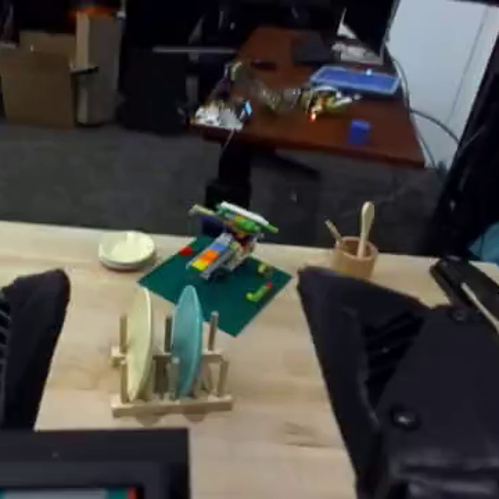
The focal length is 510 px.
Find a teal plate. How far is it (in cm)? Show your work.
Location: (189, 311)
Edges: (187, 286), (187, 395)
Span in pixels = 395 - 286 = 109 px
Actual span ≈ 11.4 cm
Depth = focal length × actual span / span in pixels = 510 × 11.4 / 109 = 53.3 cm
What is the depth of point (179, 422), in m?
0.520
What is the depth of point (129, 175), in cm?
285.4
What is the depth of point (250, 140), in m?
1.467
